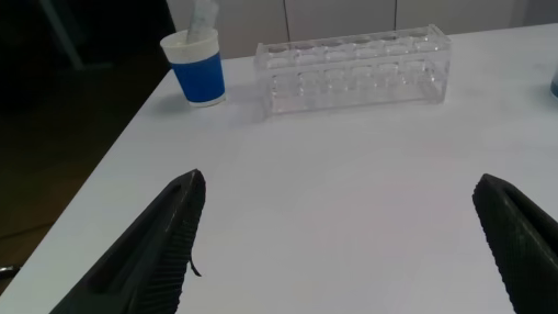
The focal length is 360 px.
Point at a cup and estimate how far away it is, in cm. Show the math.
Location: (194, 58)
Edges: (189, 44), (197, 105)
Size in pixels = √((197 − 189)² + (105 − 44)²) = 62 px
Real size ≈ 8.5 cm
Depth = focal length × real size / size in pixels = 360 × 8.5 / 62 = 49.4 cm
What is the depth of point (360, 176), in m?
0.360
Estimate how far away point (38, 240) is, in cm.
149.8
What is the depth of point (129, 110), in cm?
236.9
